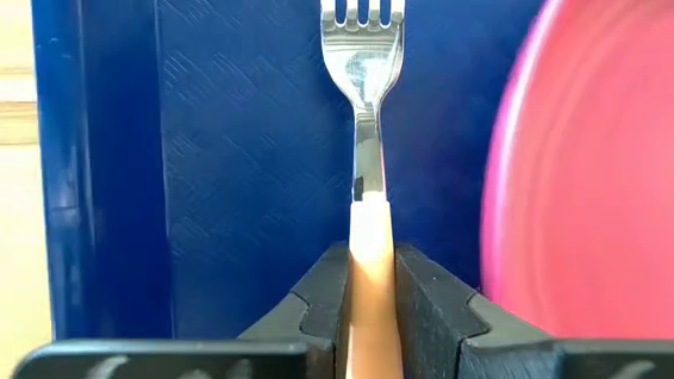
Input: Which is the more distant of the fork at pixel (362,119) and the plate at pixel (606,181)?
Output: the plate
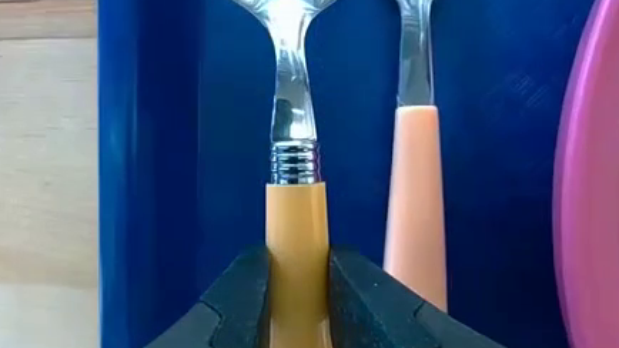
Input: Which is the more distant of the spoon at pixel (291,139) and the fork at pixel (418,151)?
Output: the fork
